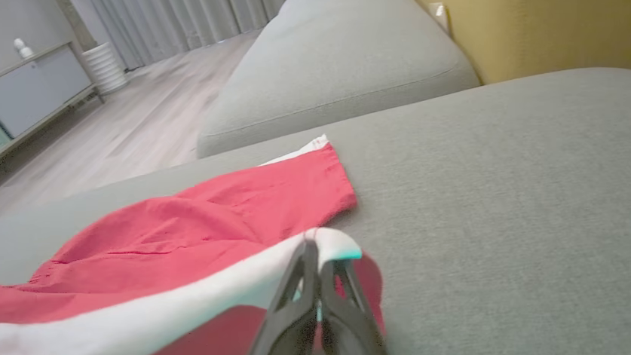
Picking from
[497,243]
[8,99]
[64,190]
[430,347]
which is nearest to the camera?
[430,347]

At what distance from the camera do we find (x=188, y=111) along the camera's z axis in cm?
216.5

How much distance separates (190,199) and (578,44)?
1.869 feet

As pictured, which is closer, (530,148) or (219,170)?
(530,148)

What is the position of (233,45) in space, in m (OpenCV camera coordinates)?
(-0.738, -1.173, 3.491)

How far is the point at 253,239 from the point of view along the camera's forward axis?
0.300 m

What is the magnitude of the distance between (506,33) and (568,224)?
435mm

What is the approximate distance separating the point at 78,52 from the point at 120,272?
334.3 cm

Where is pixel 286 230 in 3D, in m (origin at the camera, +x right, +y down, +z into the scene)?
(-0.024, 0.044, 0.307)

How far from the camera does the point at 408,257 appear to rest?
0.265 m

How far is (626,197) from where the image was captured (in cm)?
25.8

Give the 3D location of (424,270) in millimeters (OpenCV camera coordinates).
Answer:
(76, 65, 253)

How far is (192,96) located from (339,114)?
1964 millimetres

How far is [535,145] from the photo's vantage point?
0.338m

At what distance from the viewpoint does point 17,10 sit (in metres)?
2.938

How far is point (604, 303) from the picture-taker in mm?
202

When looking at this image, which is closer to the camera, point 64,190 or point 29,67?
point 64,190

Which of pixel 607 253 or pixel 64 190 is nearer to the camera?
pixel 607 253

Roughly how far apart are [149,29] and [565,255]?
14.375 ft

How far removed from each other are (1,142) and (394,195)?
2.679m

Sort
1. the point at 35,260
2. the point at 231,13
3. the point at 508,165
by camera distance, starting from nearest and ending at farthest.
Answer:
the point at 508,165
the point at 35,260
the point at 231,13

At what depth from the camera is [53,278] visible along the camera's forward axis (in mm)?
273

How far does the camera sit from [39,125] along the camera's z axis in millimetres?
2455
